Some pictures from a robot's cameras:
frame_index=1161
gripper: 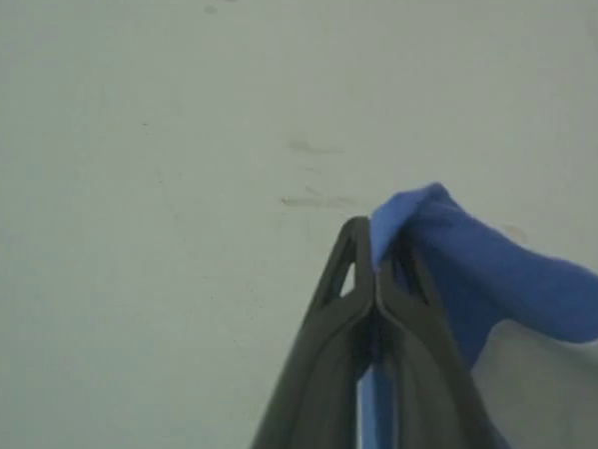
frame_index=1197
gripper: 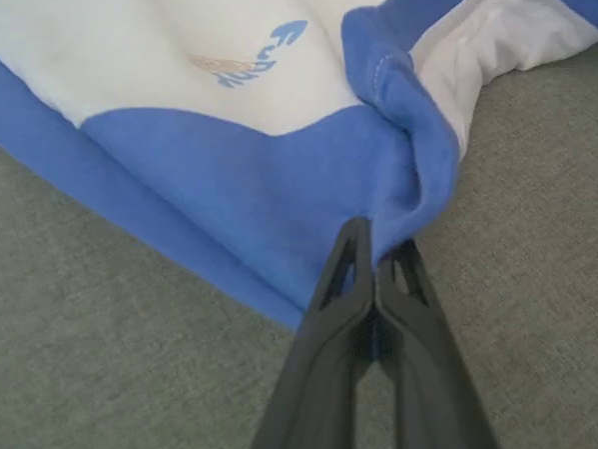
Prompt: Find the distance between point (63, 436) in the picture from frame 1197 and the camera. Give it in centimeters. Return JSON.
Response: {"result_cm": 15.1}

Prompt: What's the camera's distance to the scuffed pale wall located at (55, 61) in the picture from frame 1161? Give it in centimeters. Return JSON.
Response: {"result_cm": 19.7}

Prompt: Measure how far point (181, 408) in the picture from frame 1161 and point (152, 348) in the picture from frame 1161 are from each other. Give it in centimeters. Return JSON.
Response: {"result_cm": 3.1}

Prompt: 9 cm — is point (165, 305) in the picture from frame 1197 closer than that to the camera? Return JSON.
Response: {"result": false}

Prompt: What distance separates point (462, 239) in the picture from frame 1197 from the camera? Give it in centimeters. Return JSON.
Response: {"result_cm": 17.9}

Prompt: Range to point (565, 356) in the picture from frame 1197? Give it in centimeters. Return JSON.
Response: {"result_cm": 15.5}

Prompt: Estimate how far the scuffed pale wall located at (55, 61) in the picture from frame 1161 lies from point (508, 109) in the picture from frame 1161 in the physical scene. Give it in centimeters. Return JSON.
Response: {"result_cm": 19.1}

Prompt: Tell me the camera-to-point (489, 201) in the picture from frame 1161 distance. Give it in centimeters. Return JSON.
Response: {"result_cm": 23.0}

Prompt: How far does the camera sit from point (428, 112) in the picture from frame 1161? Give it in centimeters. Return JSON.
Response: {"result_cm": 21.7}

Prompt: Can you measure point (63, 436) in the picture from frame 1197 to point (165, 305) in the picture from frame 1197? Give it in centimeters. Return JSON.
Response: {"result_cm": 4.4}

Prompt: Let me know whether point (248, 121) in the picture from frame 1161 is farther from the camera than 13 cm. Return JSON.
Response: {"result": true}

